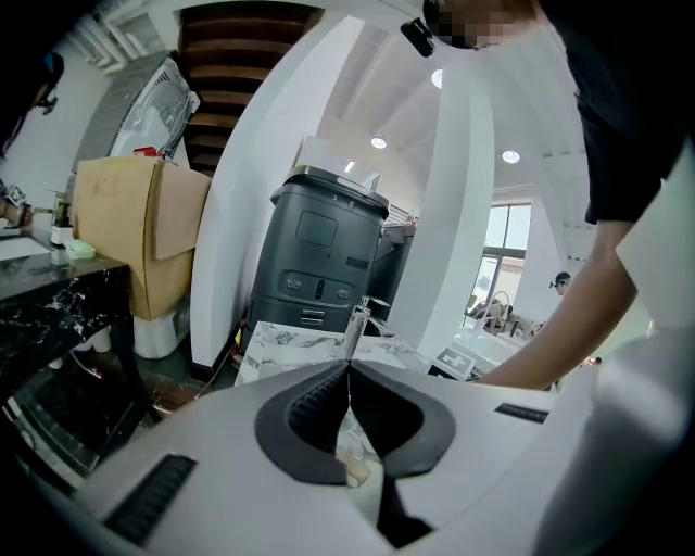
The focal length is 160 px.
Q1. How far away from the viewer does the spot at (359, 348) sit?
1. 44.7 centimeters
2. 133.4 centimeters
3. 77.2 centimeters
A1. 1

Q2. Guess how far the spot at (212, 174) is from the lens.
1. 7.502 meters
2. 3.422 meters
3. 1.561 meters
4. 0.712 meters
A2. 3

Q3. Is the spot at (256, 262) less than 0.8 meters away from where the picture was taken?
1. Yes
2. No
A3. 2

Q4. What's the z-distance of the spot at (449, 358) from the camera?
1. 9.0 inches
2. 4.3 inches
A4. 1

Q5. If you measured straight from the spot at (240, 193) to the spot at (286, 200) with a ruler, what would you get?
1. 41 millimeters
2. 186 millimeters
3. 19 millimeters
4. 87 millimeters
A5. 2

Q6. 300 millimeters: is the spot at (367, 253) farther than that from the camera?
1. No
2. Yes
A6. 2

